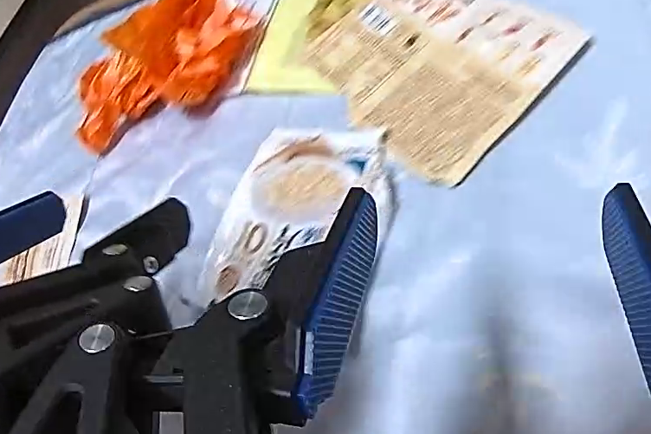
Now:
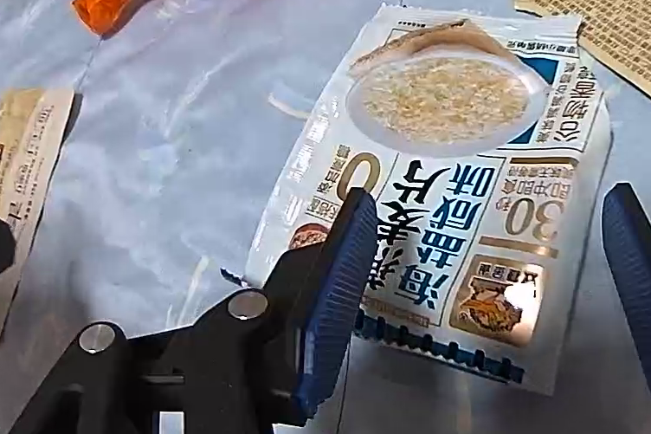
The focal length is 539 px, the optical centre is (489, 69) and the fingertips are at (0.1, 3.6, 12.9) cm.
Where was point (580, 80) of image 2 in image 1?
[377, 172]
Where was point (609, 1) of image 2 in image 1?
[408, 114]
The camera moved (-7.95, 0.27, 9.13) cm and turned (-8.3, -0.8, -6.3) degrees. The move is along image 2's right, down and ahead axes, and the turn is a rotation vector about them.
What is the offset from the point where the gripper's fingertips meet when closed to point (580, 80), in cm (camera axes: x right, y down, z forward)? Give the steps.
Same point in image 1: (377, 172)
Lens distortion: small
With the camera's turn undone = (377, 172) rotated by (8.3, 0.8, 6.3) degrees = (380, 80)
Disparity in x = 380 − 580 = -200 px
Pixels from centre = 380 − 489 = -109 px
Depth = (focal length × move right − pixels from centre × move ahead) ÷ disparity = (539 × (-7.95) − (-109) × 9.13) ÷ (-200) = (-4285.05 − (-995.17)) ÷ (-200) = -3289.88 ÷ (-200) = 16.4 cm
Right of the camera = (x − centre x) × depth ÷ focal length = (580 − 489) × 16.4 ÷ 539 = 2.8 cm
Down from the camera = (y − centre y) × depth ÷ focal length = (80 − 69) × 16.4 ÷ 539 = 0.3 cm
Offset = (right, down, depth) − fingertips = (2.8, 0.3, 16.4) − (0.1, 3.6, 12.9) = (2.7, -3.3, 3.5) cm
Would closing now pinch that exact spot? no
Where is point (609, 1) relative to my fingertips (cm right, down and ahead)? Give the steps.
Same point in image 1: (408, 114)
Lens distortion: small
With the camera's turn undone = (408, 114) rotated by (8.3, 0.8, 6.3) degrees = (416, 27)
Disparity in x = 416 − 609 = -193 px
Pixels from centre = 416 − 489 = -73 px
Depth = (focal length × move right − pixels from centre × move ahead) ÷ disparity = (539 × (-7.95) − (-73) × 9.13) ÷ (-193) = (-4285.05 − (-666.49)) ÷ (-193) = -3618.56 ÷ (-193) = 18.7 cm
Right of the camera = (x − centre x) × depth ÷ focal length = (609 − 489) × 18.7 ÷ 539 = 4.2 cm
Down from the camera = (y − centre y) × depth ÷ focal length = (1 − 69) × 18.7 ÷ 539 = -2.4 cm
Offset = (right, down, depth) − fingertips = (4.2, -2.4, 18.7) − (0.1, 3.6, 12.9) = (4.1, -6.0, 5.8) cm
Would closing now pinch that exact spot? no
